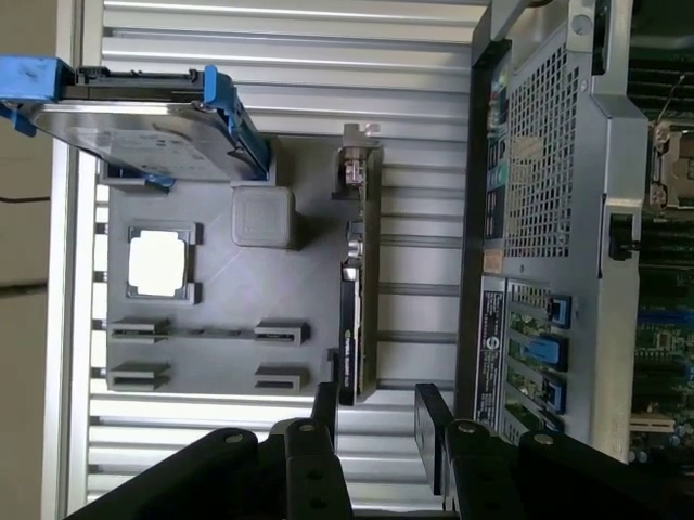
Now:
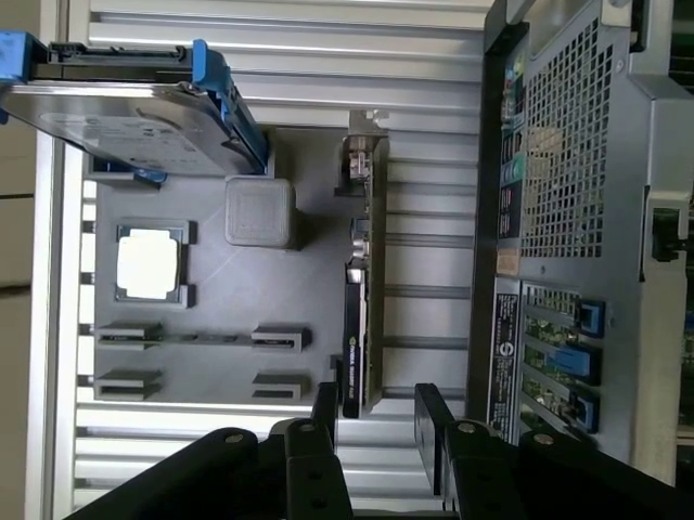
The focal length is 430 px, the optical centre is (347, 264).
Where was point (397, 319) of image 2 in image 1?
[390, 314]
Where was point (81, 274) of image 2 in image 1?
[94, 273]
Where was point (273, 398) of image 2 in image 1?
[274, 388]
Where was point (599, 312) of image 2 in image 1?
[566, 305]
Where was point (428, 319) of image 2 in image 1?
[420, 314]
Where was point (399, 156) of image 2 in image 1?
[392, 162]
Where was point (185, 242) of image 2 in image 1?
[192, 242]
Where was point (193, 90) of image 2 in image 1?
[204, 108]
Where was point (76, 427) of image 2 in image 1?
[89, 416]
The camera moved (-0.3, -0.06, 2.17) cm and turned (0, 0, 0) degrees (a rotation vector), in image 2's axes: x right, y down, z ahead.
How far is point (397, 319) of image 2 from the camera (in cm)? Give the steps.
Match in image 1: (390, 314)
Lens distortion: small
With the camera's turn undone = (390, 314) rotated by (0, 0, 0) degrees = (390, 314)
Disparity in x = 390 - 397 = -7 px, too small to triangulate
Depth by eye: about 32.7 cm
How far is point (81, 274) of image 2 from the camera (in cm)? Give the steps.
Match in image 1: (94, 273)
Lens distortion: small
With the camera's turn undone = (94, 273) rotated by (0, 0, 0) degrees = (94, 273)
Disparity in x = 94 - 81 = 13 px
Pixels from centre = 94 - 347 = -253 px
Depth = (focal length * move right - pixels from centre * move ahead) / disparity = (430 * (-0.3) - (-253) * 2.17) / 13 = (-129 - (-549.01)) / 13 = 420.01 / 13 = 32.3 cm
